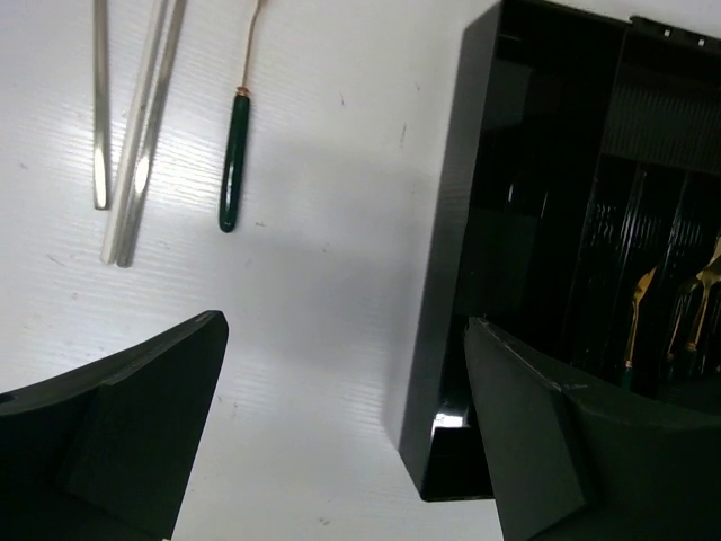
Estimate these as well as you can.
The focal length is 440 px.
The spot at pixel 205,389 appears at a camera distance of 13 centimetres.
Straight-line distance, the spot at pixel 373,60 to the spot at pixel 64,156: 20 centimetres.
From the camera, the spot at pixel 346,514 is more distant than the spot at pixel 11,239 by 8 centimetres.
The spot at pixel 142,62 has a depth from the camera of 26 centimetres.
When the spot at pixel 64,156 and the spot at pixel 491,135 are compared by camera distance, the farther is the spot at pixel 491,135.
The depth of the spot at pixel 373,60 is 29 centimetres.
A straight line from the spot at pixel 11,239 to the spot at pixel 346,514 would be 30 centimetres long.
